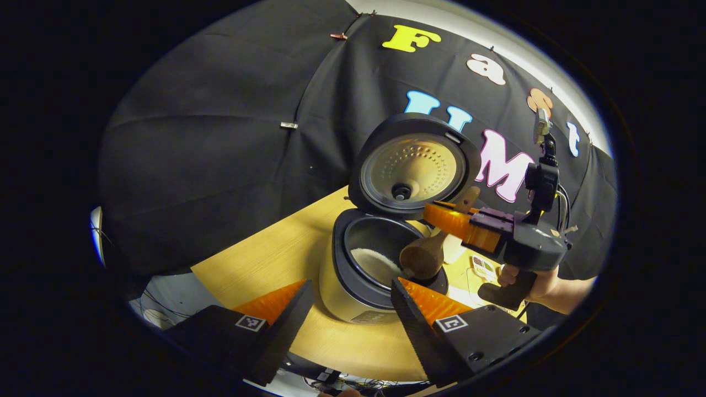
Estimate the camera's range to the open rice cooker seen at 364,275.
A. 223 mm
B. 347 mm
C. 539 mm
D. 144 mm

A.

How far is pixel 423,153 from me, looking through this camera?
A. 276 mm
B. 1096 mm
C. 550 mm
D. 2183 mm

A.

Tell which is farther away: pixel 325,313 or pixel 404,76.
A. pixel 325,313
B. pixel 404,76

B.

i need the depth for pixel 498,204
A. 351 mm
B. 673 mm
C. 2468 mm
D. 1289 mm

B.

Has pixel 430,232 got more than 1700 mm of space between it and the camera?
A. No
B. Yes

A.

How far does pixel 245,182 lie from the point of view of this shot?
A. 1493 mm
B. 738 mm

B.

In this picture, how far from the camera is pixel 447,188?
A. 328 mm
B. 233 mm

A.

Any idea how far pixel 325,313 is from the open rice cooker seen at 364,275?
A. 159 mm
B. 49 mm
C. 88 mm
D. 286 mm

A.

